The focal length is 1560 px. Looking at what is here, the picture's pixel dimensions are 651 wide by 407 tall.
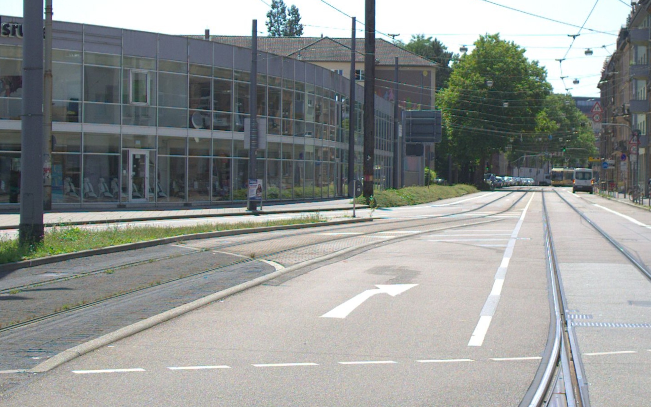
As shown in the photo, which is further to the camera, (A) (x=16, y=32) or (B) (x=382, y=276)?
(A) (x=16, y=32)

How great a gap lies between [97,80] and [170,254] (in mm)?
33480

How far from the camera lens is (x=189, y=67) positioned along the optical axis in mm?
66492

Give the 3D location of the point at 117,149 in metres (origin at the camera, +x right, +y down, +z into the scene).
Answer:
(-8.67, -2.25, 64.88)

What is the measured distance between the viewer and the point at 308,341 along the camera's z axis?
1421cm

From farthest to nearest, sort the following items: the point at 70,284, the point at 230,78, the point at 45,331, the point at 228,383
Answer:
1. the point at 230,78
2. the point at 70,284
3. the point at 45,331
4. the point at 228,383

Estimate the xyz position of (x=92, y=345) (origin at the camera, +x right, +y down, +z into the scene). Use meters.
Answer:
(-1.99, 1.21, 13.34)

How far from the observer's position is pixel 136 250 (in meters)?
27.8

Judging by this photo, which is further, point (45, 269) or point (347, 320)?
point (45, 269)

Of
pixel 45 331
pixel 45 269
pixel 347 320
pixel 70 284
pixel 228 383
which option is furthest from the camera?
pixel 45 269

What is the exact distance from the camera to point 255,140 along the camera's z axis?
70756 millimetres

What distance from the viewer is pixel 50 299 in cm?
1800

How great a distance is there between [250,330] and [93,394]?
444 cm

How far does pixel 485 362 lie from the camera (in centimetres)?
1323

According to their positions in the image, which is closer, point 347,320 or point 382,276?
point 347,320

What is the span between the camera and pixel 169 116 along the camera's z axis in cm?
6432

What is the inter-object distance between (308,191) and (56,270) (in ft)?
179

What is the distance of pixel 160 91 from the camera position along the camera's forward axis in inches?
2625

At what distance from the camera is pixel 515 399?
10904 millimetres

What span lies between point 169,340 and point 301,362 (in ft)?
5.81

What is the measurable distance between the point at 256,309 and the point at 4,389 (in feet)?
22.4

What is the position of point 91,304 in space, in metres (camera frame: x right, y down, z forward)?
(-2.63, 1.12, 17.44)

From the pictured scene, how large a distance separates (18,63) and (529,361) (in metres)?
50.1
